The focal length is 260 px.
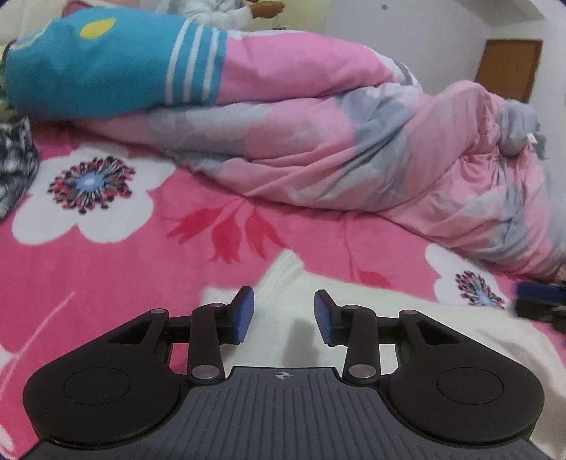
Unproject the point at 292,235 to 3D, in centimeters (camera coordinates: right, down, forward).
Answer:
(1.0, 0.2, 31.6)

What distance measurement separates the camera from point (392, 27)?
170.3 centimetres

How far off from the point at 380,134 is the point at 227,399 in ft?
1.208

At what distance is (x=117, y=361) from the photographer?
58 mm

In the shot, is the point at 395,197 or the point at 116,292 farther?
the point at 395,197

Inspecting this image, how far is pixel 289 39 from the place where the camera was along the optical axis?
0.352m

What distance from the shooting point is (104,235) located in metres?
0.214

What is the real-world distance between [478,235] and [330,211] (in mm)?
284

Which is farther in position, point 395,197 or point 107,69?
point 395,197

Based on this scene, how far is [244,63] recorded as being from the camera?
0.313 m

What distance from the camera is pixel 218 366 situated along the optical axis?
6.4 cm

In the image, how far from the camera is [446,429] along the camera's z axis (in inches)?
1.44

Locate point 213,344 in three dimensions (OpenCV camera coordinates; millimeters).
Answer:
(-21, 34, 74)

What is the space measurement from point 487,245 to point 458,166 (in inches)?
6.55

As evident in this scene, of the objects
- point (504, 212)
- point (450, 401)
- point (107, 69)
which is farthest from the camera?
point (504, 212)

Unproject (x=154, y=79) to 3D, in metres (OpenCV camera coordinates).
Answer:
(-0.174, -0.206, 0.282)

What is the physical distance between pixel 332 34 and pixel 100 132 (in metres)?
2.225

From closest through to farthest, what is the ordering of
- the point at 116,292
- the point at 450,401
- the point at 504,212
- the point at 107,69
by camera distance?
the point at 450,401, the point at 116,292, the point at 107,69, the point at 504,212

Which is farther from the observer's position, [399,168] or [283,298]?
[399,168]

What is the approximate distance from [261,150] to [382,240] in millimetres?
215

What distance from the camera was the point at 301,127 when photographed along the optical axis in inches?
13.44

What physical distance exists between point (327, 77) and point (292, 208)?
23.2 centimetres

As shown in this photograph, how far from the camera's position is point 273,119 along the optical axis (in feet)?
1.099
